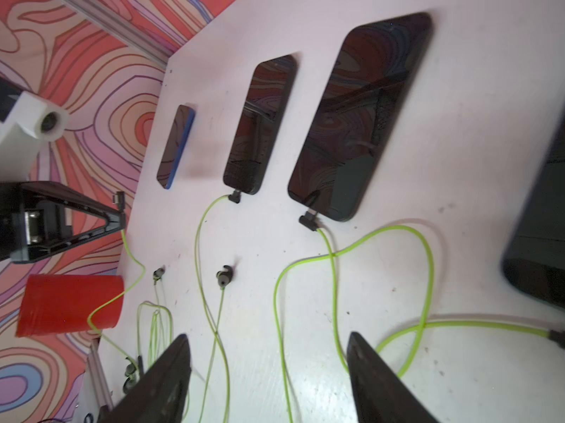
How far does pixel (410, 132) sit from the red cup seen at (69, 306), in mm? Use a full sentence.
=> The Euclidean distance from the red cup seen at (69, 306) to pixel (410, 132) measures 602 mm.
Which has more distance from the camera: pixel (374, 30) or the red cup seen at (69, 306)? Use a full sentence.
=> Out of the red cup seen at (69, 306) and pixel (374, 30), the one further from the camera is the red cup seen at (69, 306).
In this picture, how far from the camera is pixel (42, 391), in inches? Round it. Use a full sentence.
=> The distance from the camera to pixel (42, 391) is 21 in.
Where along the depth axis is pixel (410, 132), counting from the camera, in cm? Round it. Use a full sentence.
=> The camera sees pixel (410, 132) at a depth of 17 cm.
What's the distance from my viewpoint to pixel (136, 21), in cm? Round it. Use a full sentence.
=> The range from the camera to pixel (136, 21) is 56 cm.
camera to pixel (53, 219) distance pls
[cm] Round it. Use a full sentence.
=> Looking through the camera, pixel (53, 219) is about 21 cm away.
